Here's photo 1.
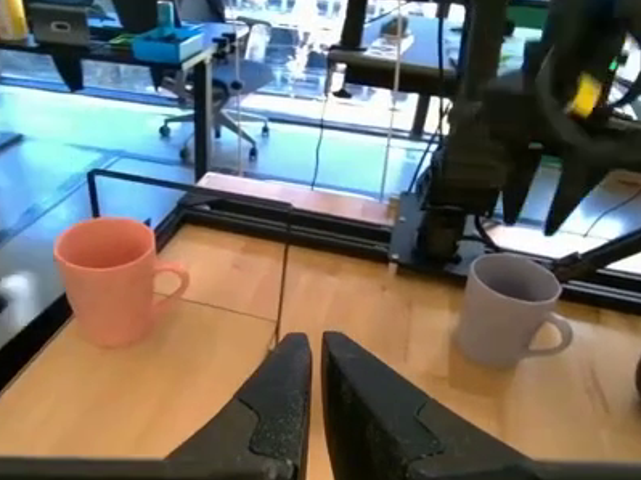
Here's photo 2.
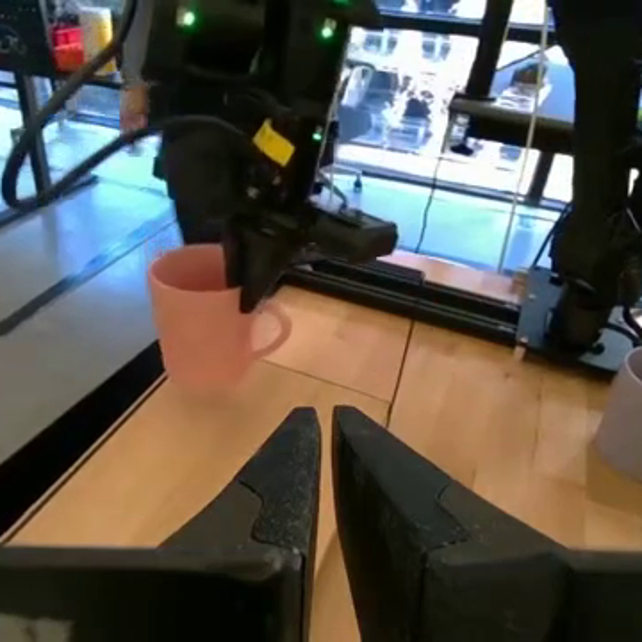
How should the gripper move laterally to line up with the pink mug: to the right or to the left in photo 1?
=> left
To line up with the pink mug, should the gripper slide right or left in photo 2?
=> left
